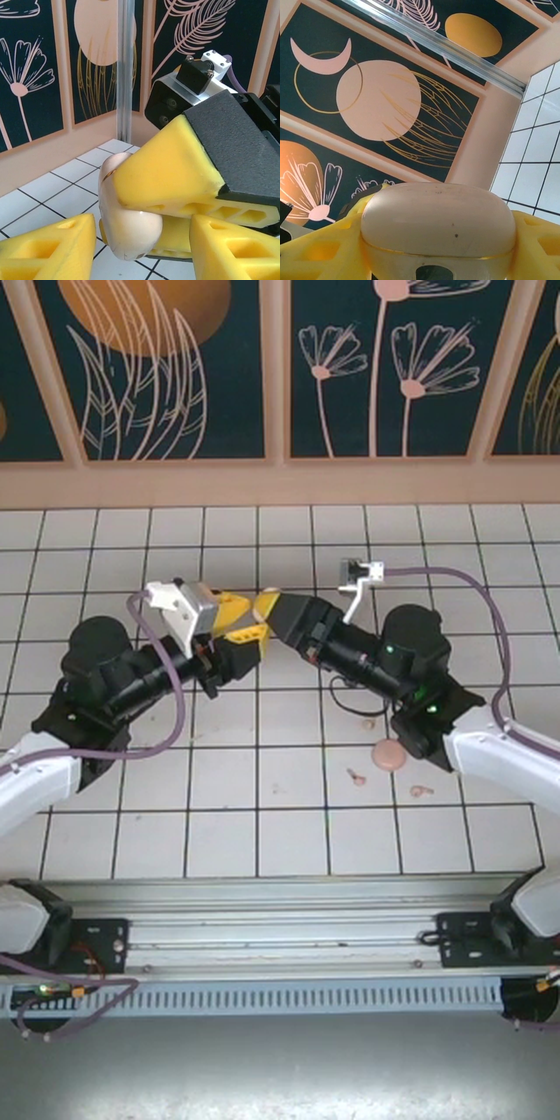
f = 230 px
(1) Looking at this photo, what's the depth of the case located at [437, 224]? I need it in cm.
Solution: 6.7
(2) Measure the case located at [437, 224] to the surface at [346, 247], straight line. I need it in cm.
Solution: 2.7
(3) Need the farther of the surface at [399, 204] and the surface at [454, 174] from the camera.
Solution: surface at [454, 174]
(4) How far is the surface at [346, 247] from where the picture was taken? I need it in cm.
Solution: 6.7
